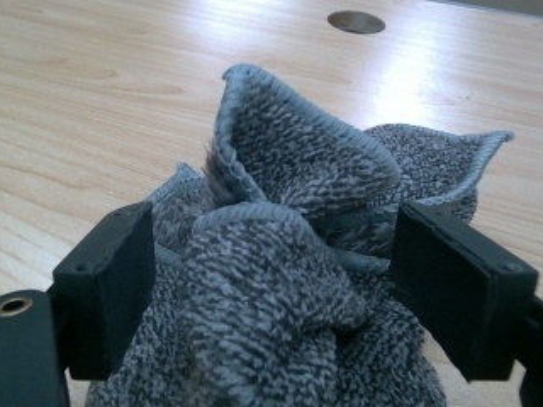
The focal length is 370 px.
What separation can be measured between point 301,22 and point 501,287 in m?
0.300

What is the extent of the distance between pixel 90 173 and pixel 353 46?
219 millimetres

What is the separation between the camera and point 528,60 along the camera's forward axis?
0.295m

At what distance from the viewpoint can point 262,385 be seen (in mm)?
68

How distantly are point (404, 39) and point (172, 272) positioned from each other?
287mm

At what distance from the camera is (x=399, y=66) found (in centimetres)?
27.4

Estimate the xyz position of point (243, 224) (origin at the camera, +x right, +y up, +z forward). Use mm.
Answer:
(-5, -4, 68)

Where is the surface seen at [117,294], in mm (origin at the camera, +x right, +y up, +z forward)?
(-30, -18, 70)

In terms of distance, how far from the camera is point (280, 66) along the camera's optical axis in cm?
26.0

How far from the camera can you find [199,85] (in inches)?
9.32

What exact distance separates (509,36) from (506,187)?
0.201 m

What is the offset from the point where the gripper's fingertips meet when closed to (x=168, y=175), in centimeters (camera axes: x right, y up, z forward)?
(-5.1, 2.0, 6.7)

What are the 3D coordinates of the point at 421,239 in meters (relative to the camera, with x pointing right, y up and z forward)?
(0.033, -0.008, 0.084)

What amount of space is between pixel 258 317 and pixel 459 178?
0.093 meters

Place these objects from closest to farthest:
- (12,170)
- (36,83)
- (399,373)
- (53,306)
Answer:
(53,306), (399,373), (12,170), (36,83)

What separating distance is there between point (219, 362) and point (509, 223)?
166 millimetres

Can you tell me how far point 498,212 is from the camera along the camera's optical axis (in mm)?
183

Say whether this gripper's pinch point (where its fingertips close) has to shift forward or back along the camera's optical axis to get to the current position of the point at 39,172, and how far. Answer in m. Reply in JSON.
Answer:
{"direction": "forward", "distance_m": 0.061}

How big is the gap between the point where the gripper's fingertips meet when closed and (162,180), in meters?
0.086

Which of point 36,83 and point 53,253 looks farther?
point 36,83

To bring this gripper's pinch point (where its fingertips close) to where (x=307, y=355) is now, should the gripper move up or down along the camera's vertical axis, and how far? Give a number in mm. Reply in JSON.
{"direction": "down", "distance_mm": 20}

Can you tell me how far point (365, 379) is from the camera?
8.5 cm

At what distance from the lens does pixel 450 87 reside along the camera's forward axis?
25.9 cm

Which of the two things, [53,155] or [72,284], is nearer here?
[72,284]

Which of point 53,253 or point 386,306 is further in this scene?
point 53,253

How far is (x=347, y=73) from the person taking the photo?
26.1 centimetres

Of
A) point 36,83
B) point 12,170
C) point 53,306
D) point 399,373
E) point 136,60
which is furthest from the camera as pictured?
point 136,60
